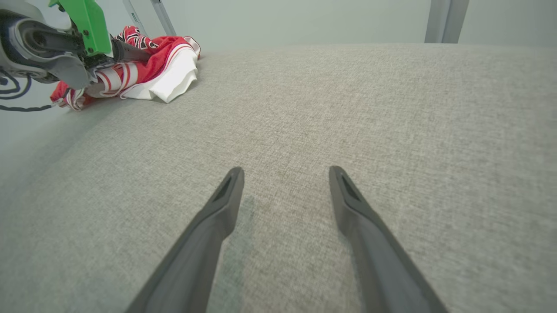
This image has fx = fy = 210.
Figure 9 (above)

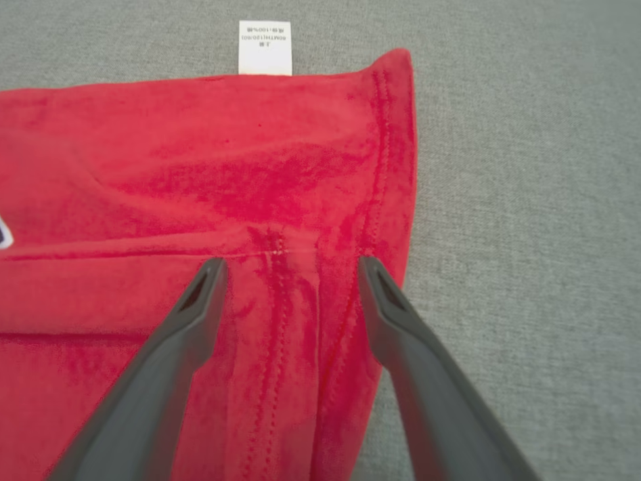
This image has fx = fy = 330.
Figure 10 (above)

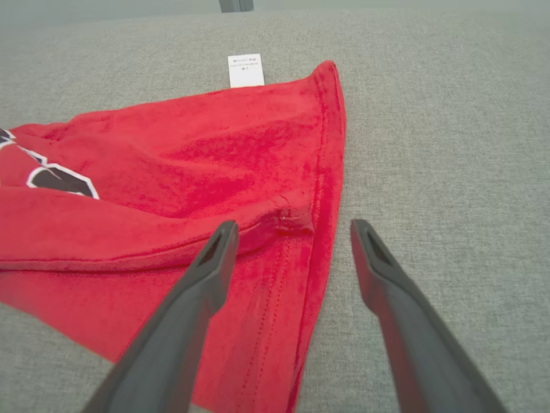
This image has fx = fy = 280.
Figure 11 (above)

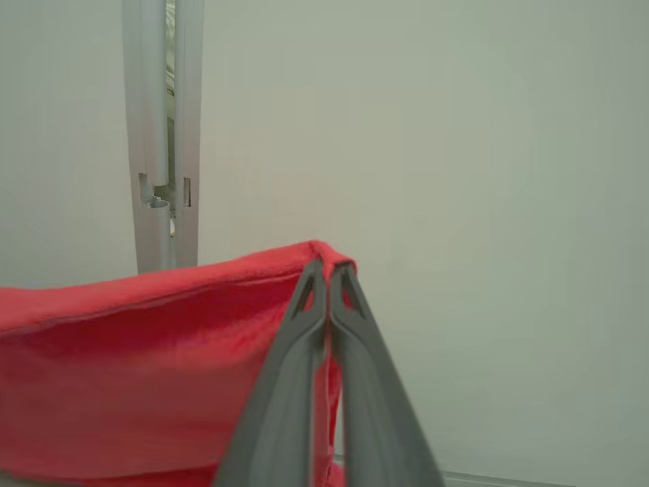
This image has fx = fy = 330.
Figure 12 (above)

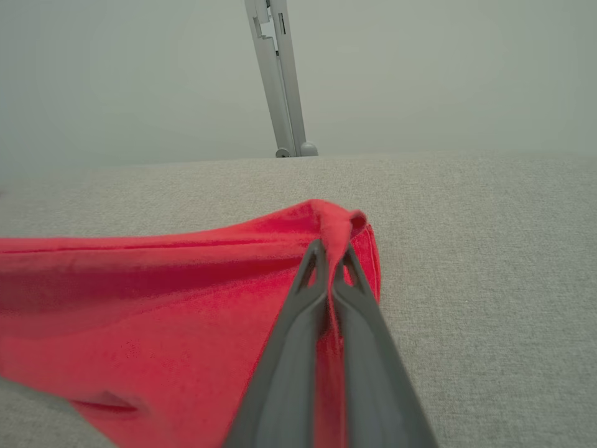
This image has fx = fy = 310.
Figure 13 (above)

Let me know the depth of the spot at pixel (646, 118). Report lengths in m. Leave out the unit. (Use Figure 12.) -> 0.371
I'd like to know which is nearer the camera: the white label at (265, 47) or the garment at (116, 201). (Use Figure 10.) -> garment
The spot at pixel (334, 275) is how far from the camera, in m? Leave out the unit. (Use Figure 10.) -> 0.124
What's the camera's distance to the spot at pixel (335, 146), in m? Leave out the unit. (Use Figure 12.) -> 0.385
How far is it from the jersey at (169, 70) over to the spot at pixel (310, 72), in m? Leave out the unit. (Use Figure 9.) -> 0.176
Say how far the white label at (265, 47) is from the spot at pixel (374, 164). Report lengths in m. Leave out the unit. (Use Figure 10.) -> 0.082
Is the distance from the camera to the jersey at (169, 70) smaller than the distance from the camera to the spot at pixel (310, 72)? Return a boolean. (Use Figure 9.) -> false
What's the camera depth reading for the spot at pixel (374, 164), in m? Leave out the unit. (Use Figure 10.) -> 0.147
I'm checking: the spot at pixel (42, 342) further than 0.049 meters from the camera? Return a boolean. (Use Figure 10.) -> true
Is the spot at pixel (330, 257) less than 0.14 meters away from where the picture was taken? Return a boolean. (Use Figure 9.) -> true
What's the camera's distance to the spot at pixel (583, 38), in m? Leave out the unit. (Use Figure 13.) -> 0.495
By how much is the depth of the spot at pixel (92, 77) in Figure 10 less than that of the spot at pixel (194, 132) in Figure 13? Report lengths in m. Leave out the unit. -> 0.603
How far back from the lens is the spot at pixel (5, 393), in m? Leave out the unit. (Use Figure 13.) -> 0.213
